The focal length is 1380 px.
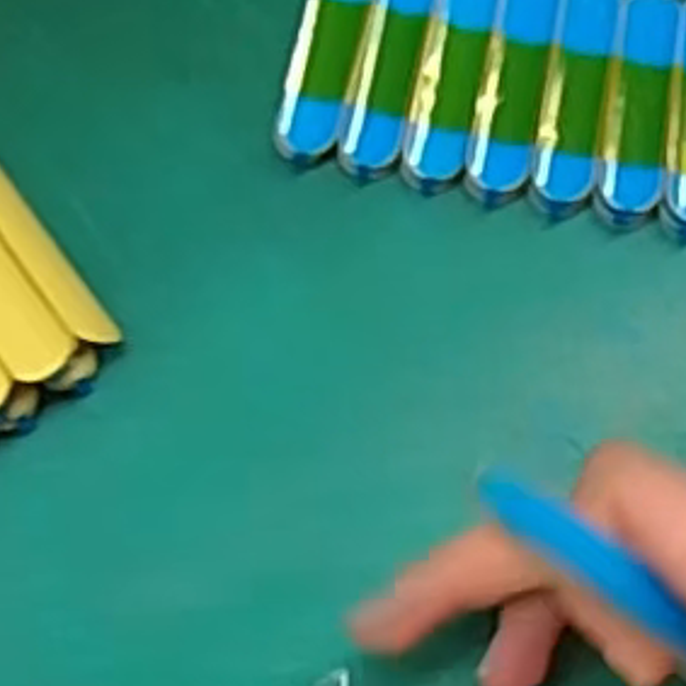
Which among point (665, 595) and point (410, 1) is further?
point (410, 1)

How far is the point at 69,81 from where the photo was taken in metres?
0.352

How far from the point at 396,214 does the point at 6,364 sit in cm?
9.8

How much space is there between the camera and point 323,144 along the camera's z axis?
1.094 ft

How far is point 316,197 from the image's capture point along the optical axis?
0.334 metres

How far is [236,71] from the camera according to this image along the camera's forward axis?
1.132 feet

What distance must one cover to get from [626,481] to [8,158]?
0.590 ft

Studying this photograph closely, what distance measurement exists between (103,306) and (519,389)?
0.099 meters

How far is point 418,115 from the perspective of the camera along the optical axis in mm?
334

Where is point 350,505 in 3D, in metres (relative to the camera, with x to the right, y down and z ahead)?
(0.002, 0.037, 0.312)

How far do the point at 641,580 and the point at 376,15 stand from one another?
0.563 ft

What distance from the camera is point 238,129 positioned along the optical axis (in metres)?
0.339

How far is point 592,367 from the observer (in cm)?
32.3

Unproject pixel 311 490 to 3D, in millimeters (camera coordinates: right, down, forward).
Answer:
(-7, 34, 313)

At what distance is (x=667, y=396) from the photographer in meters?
0.319

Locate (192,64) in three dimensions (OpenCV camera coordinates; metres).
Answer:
(-0.037, -0.069, 0.349)

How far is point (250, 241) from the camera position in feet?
1.085

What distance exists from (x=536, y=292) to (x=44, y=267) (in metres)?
0.115

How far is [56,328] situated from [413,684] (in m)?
0.110
